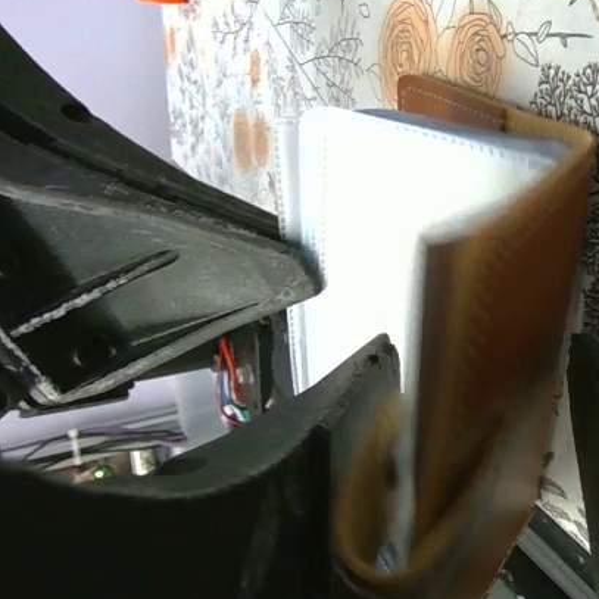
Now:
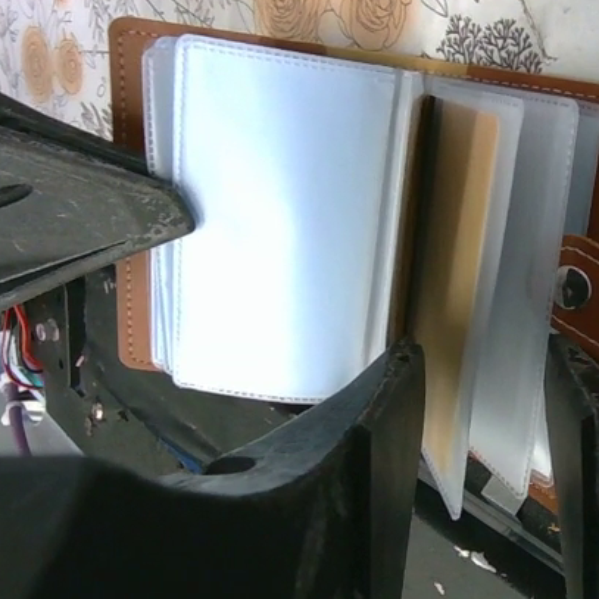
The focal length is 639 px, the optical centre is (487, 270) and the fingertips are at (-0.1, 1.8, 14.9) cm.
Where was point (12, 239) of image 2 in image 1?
[169, 298]
